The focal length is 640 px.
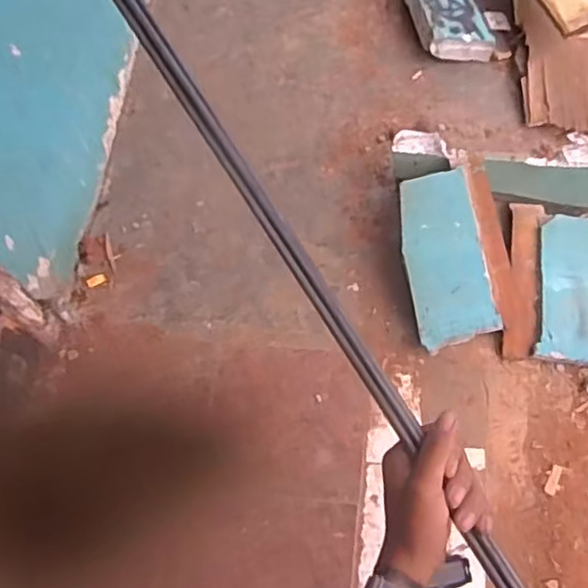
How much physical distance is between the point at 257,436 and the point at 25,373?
1.935ft

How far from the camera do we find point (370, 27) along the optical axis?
231.3 centimetres

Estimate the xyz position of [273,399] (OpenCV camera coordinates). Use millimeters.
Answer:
(-46, 273, 1589)

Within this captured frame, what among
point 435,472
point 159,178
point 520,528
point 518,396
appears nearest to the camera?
point 435,472

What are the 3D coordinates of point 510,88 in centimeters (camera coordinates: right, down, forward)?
(71.5, -65.7, 210.5)

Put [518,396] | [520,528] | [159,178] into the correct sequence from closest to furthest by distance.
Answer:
[520,528] < [518,396] < [159,178]

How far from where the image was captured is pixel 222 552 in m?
1.43

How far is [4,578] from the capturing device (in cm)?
144.6

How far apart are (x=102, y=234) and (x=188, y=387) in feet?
1.76

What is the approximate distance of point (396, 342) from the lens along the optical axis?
166.8cm

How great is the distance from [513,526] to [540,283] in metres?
0.66

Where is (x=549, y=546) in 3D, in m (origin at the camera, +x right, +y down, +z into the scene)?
(0.609, 0.606, 1.399)

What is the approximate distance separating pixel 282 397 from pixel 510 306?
0.63 meters

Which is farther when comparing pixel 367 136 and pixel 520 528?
pixel 367 136

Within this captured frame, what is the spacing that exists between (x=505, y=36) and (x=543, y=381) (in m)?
1.20

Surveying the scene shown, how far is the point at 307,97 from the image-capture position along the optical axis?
6.859ft

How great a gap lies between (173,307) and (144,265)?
168 millimetres

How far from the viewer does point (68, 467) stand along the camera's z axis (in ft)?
5.23

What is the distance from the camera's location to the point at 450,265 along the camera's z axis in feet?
5.40

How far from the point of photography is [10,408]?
5.259 feet

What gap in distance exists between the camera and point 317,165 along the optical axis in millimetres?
1961

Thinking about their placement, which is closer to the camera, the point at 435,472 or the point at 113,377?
the point at 435,472

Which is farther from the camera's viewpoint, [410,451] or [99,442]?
[99,442]
